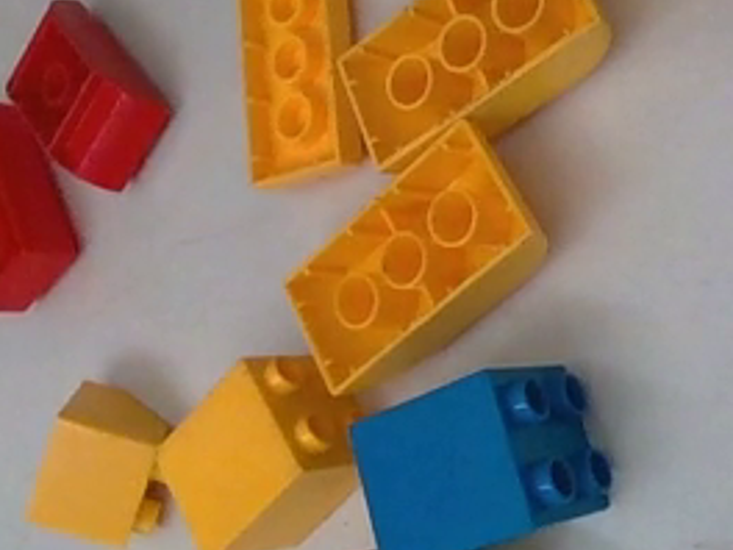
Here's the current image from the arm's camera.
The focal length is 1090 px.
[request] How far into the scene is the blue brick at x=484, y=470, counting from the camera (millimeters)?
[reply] 220
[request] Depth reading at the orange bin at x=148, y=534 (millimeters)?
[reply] Can't see any orange bin.
